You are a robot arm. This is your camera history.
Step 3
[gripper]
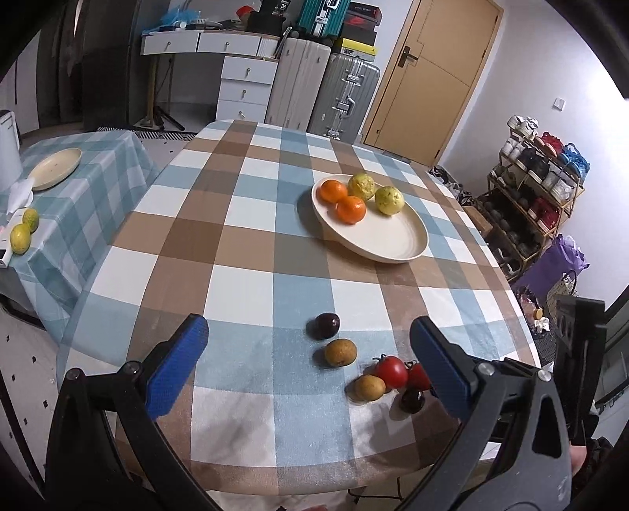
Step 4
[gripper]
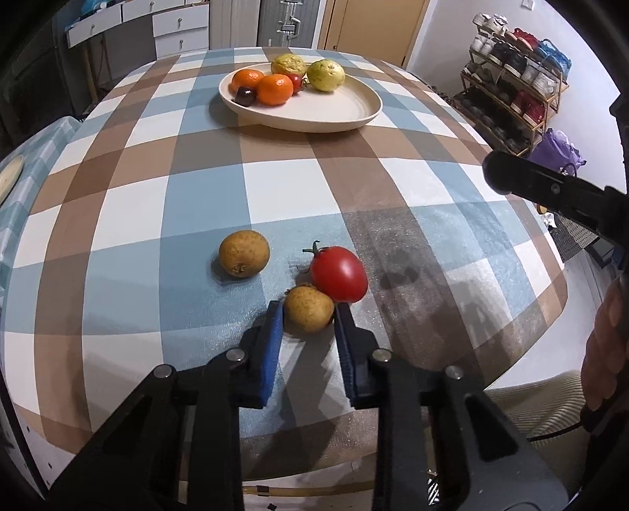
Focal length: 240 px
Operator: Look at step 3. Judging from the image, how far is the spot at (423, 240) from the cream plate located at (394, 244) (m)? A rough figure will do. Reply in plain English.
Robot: ~0.05 meters
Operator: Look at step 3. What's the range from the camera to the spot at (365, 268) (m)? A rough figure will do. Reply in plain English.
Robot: Approximately 0.31 meters.
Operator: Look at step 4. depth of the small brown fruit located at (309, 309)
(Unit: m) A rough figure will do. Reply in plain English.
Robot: Around 0.12 meters.
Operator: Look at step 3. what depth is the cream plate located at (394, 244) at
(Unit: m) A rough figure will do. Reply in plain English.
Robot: It's roughly 0.36 meters from the lens.
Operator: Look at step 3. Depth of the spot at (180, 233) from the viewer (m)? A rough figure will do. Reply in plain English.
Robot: Roughly 0.26 meters from the viewpoint.
